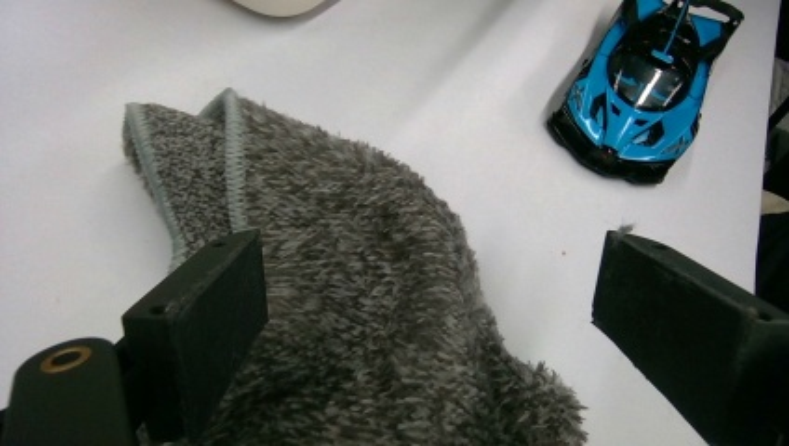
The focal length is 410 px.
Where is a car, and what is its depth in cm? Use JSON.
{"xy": [622, 123], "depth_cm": 20.5}
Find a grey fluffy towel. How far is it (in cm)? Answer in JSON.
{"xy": [382, 367], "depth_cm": 12.1}
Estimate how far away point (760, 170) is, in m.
0.230
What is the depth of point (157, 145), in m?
0.143
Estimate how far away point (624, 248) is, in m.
0.091
